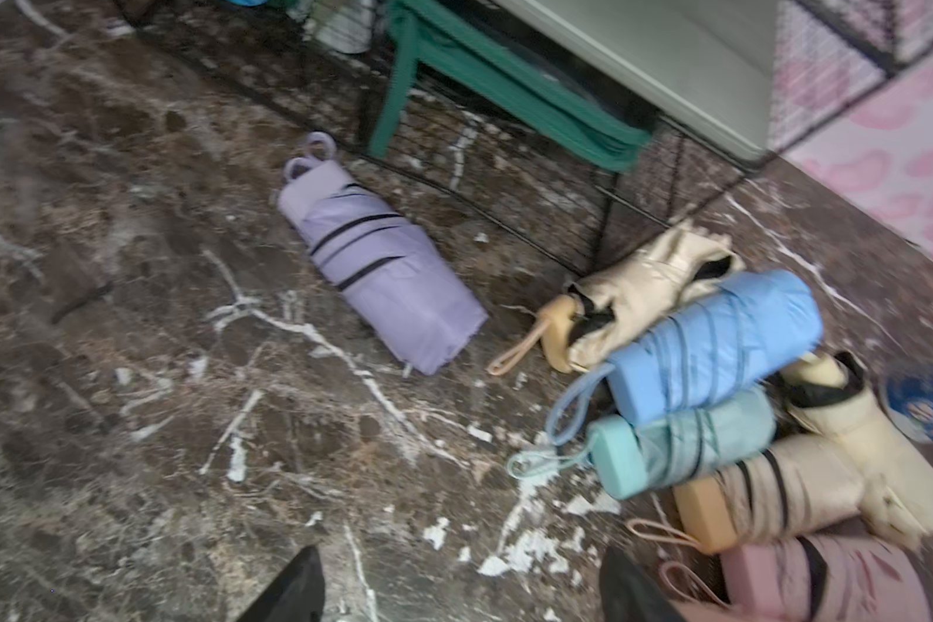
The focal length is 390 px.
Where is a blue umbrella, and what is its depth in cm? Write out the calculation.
Location: (709, 345)
Edges: (553, 443), (808, 289)
Apparent size = √((808 - 553)² + (443 - 289)²) = 298 px
True size ≈ 21.6 cm
Distance = focal length · true size / apparent size = 390 · 21.6 / 298 = 28.3 cm
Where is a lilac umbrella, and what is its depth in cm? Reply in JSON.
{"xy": [381, 266], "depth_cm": 26.0}
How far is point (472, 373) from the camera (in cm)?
30.2
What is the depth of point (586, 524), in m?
0.297
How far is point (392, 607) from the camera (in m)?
0.251
